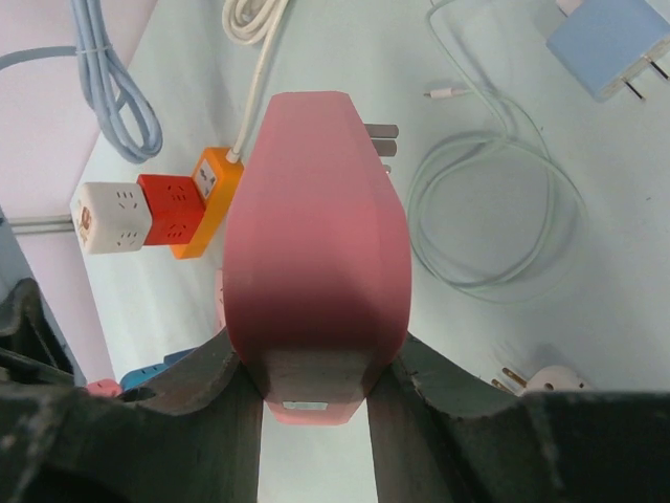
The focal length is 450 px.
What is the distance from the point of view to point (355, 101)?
0.38 metres

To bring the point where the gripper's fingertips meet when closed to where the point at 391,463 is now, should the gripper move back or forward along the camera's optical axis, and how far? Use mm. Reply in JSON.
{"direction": "back", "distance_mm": 55}

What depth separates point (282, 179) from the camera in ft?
0.30

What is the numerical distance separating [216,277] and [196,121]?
19.7 centimetres

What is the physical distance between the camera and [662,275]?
247 millimetres

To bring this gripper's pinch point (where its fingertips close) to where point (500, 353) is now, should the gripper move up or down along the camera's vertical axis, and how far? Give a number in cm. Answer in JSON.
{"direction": "down", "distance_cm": 5.3}

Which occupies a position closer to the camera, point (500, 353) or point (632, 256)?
point (632, 256)

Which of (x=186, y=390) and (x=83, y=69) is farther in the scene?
(x=83, y=69)

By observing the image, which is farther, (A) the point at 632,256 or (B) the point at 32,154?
(B) the point at 32,154

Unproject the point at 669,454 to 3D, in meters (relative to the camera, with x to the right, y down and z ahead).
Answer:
(0.023, 0.014, 0.032)

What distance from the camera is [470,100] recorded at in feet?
1.02

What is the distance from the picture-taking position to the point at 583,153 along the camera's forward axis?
0.27 metres

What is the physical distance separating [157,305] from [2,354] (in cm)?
46.5

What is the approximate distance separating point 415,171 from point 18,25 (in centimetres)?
55.2

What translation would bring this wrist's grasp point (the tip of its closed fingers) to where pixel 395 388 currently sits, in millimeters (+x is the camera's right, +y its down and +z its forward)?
(18, 8, -63)

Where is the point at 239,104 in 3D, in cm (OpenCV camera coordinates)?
(-10.6, -16.2, 49.1)

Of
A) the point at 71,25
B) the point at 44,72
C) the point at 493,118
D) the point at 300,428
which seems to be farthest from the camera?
the point at 44,72

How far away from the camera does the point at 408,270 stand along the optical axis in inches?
3.31

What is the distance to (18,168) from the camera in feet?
2.57

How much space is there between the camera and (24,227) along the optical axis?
0.94 m

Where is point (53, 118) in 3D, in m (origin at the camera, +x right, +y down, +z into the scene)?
(-0.458, -0.216, 0.711)

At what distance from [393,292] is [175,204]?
43.8 cm

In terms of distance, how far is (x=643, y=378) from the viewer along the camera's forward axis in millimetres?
259

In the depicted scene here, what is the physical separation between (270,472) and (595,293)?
419 mm

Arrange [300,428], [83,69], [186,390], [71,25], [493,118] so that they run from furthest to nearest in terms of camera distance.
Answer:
[71,25]
[300,428]
[83,69]
[493,118]
[186,390]

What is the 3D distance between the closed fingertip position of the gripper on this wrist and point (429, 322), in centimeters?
22.3
